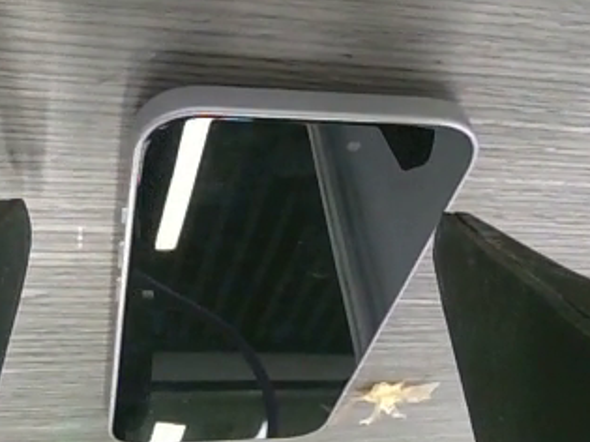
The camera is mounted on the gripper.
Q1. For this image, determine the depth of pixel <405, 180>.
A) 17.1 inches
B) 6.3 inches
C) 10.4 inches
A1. B

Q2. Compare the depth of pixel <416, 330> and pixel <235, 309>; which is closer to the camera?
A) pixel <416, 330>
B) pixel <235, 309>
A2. B

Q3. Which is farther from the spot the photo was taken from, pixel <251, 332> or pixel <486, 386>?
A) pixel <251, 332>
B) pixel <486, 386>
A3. A

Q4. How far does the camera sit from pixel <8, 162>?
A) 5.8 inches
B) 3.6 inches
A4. A

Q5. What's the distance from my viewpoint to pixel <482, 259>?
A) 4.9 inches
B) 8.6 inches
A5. A

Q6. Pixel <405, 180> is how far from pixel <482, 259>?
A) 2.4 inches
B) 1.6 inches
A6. B

